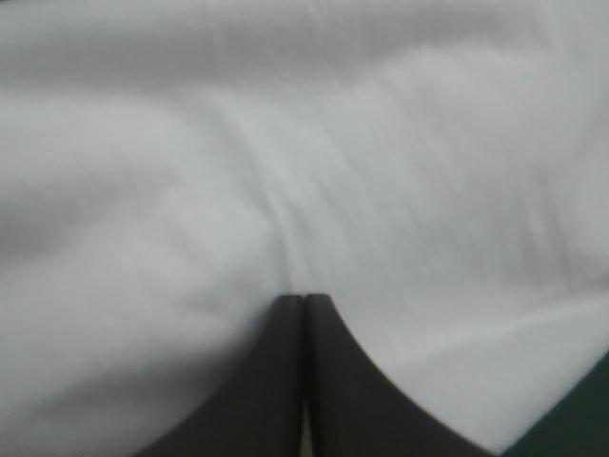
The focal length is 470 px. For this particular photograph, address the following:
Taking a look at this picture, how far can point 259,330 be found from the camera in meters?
0.120

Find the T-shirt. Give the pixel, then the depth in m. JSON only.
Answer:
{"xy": [381, 143], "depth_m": 0.141}

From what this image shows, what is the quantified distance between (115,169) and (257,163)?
35 millimetres

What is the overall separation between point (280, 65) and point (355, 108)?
25mm

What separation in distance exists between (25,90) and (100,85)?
0.015 m

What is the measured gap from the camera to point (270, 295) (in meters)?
0.123

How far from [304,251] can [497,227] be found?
0.072 meters

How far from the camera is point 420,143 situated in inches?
5.78

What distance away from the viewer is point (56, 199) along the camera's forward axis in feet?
0.345

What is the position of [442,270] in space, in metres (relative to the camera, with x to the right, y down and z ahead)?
(0.045, 0.021, 0.149)

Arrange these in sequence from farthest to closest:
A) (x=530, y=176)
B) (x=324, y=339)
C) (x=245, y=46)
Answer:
(x=530, y=176)
(x=245, y=46)
(x=324, y=339)

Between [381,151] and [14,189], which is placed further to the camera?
[381,151]

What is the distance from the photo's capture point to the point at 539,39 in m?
0.168

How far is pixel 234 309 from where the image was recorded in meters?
0.119

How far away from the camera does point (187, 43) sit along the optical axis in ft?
0.384

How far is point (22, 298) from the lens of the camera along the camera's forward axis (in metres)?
0.102

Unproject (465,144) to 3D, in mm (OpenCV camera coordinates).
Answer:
(54, -20, 154)

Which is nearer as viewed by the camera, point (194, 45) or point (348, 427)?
point (348, 427)
